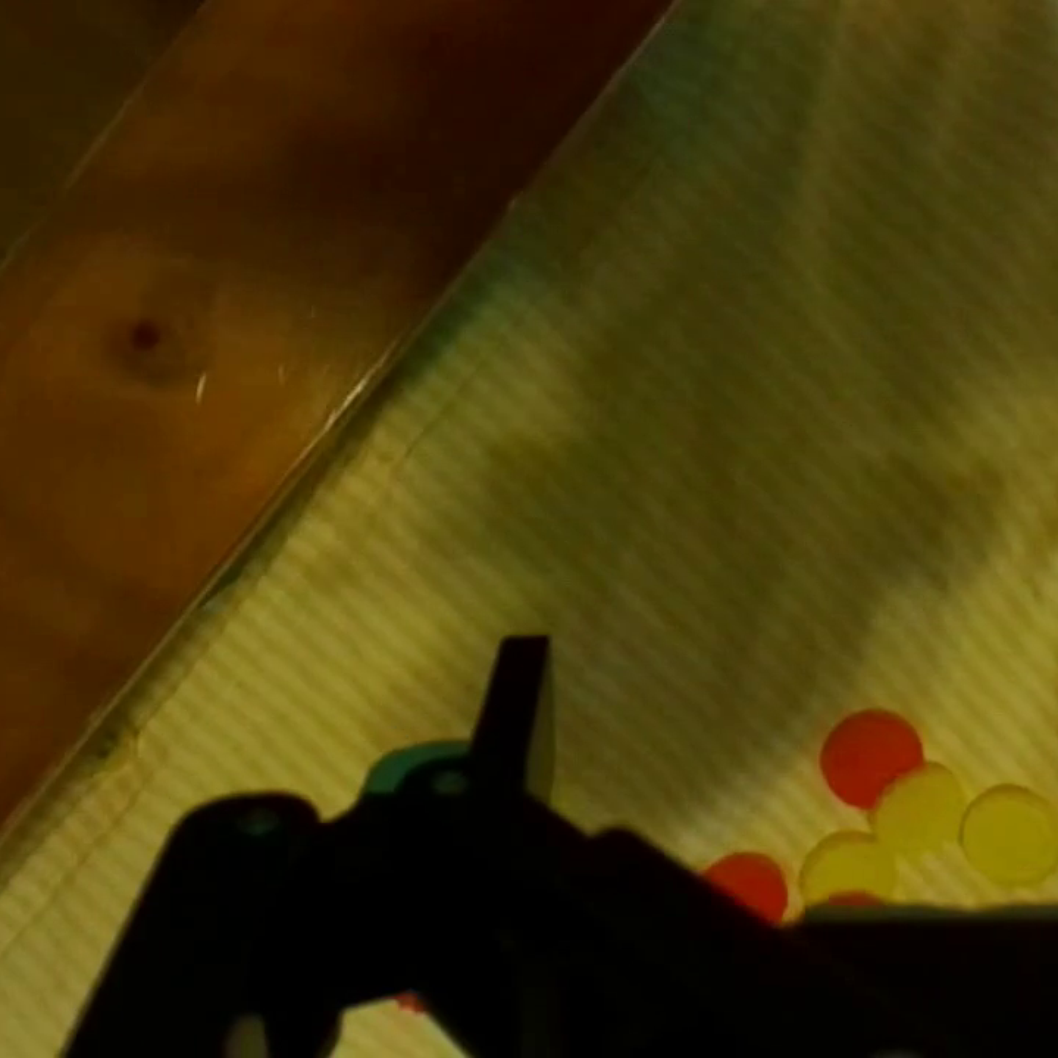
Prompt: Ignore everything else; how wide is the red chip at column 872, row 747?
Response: 31 mm

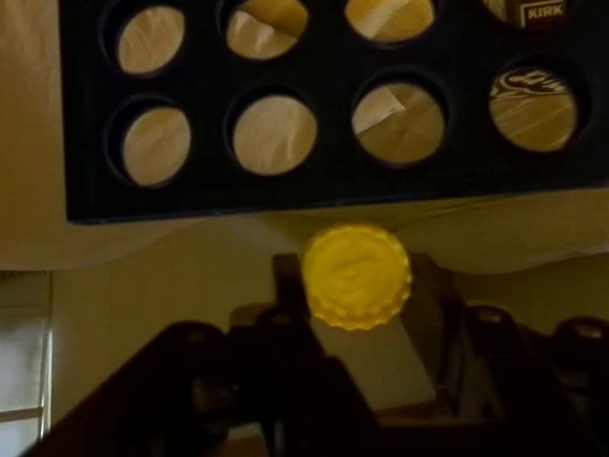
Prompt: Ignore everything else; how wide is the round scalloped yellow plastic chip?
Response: 29 mm

